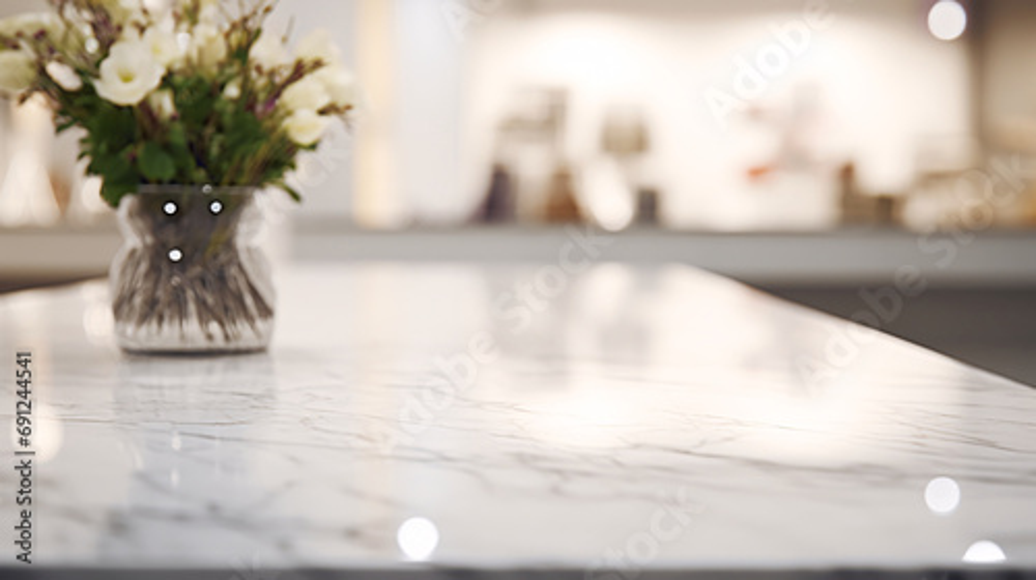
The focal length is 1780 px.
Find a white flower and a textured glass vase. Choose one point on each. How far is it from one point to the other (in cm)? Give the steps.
White flower: at (129, 73), depth ≈ 150.4 cm
Textured glass vase: at (191, 272), depth ≈ 162.9 cm
Offset across the image ≈ 17.0 cm
Depth offset = 162.9 - 150.4 = 12.5 cm
Distance = sqrt(offset across the image^2 + depth offset^2) = sqrt(17.0^2 + 12.5^2) = 21.1 cm
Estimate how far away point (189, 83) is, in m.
1.569
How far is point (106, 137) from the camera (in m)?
1.589
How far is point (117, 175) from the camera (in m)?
1.606
